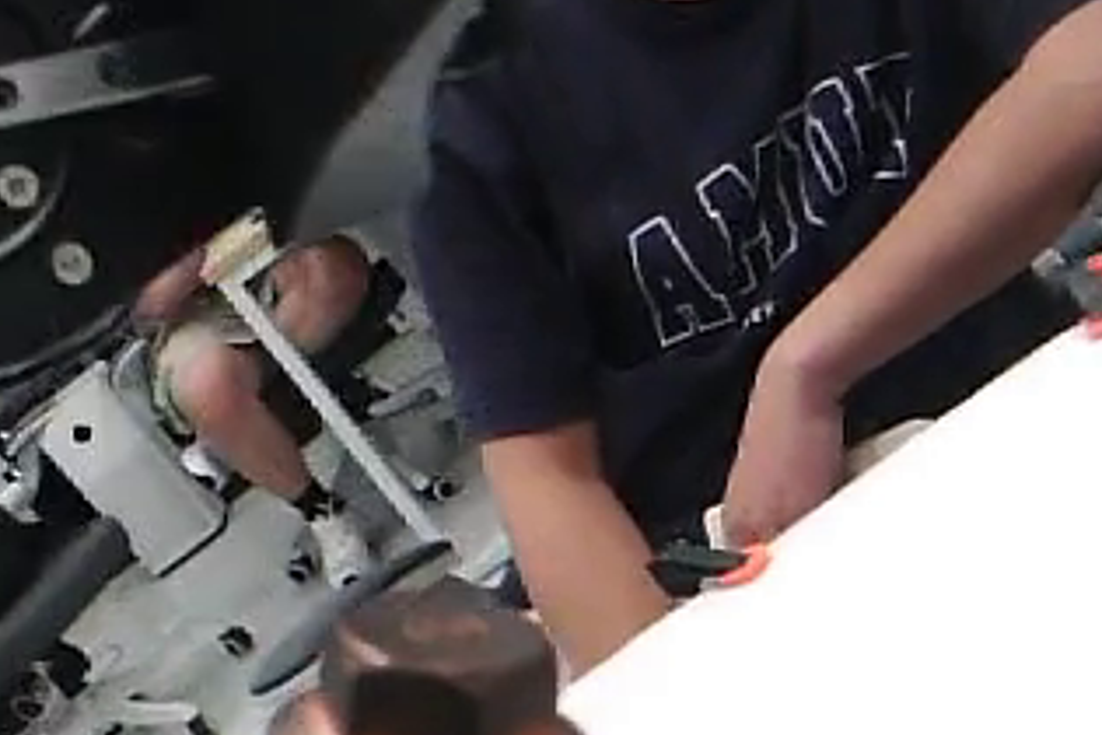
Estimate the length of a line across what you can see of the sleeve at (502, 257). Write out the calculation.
Physical size ~ 7.7 cm
Opposite edges: (422, 284), (552, 242)
Apparent size = sqrt((552 - 422)**2 + (284 - 242)**2) = 137 px
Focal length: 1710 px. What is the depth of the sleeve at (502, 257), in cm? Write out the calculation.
Depth = focal length * physical size / apparent size = 1710 * 7.7 / 137 = 96.1 cm
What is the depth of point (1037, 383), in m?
0.65
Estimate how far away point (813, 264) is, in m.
0.93
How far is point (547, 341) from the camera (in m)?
0.96
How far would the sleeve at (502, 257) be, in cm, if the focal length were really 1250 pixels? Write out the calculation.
Depth = focal length * physical size / apparent size = 1250 * 7.7 / 137 = 70.3 cm
